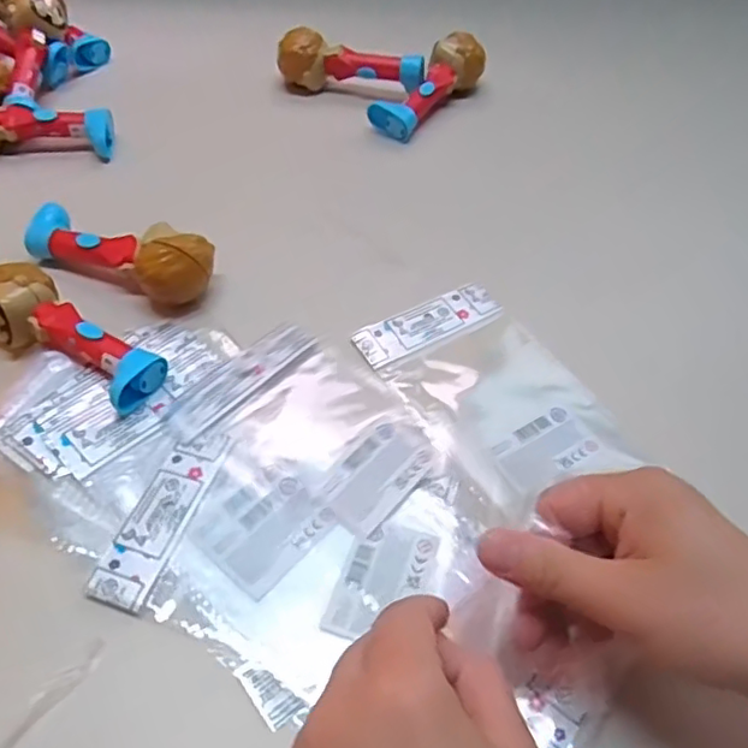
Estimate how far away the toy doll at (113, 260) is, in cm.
43.1
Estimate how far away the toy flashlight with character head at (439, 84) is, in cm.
56.6
